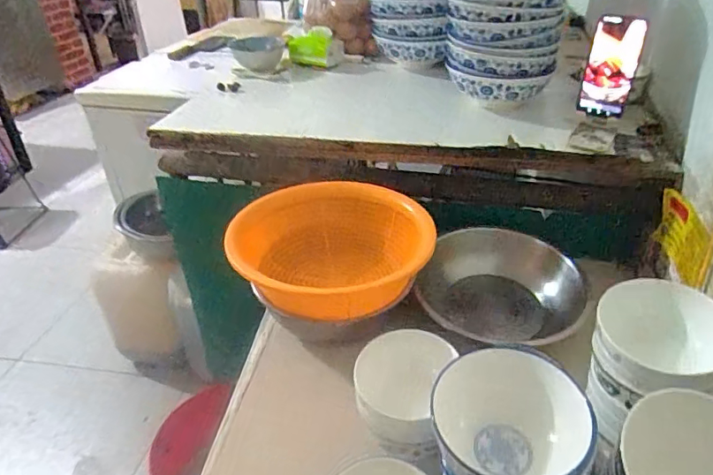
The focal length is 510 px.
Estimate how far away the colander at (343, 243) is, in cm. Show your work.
Endpoints: (223, 248), (435, 248)
Real span ≈ 31.9 cm
Span in the image = 435 - 223 = 212 px
Depth = focal length × real span / span in the image = 510 × 31.9 / 212 = 76.7 cm
